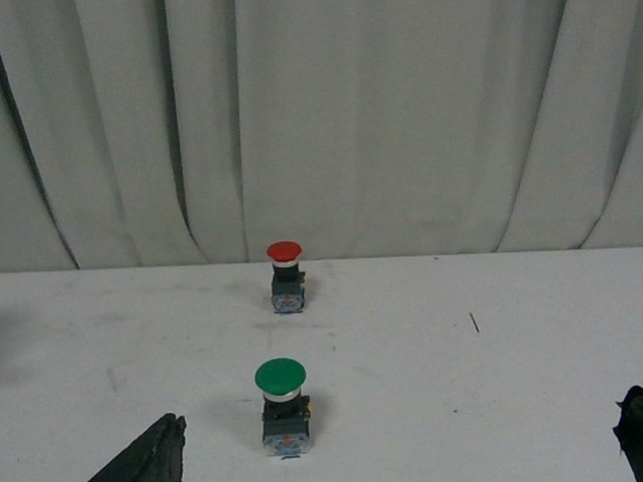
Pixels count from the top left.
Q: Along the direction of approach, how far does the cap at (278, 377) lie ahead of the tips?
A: about 23.9 cm
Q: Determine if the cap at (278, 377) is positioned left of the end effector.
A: yes
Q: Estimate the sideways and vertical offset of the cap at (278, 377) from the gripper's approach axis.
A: left 5.3 cm; down 18.3 cm
